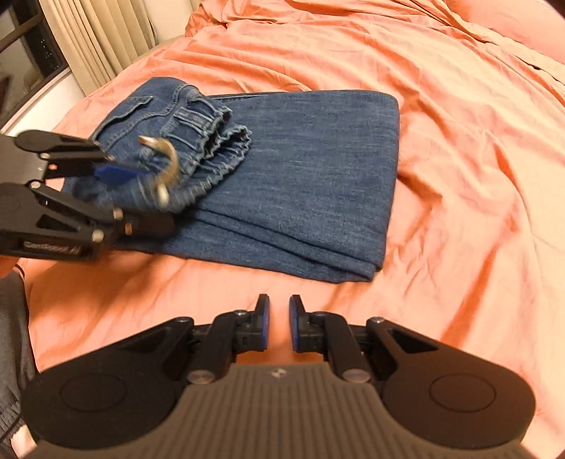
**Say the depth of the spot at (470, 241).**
approximately 15.1 cm

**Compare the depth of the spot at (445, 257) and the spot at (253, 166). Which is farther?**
the spot at (253, 166)

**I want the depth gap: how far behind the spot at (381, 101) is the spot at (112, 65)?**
approximately 78.1 cm

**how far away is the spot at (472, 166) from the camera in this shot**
approximately 19.0 cm

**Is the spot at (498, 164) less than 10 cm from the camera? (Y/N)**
N

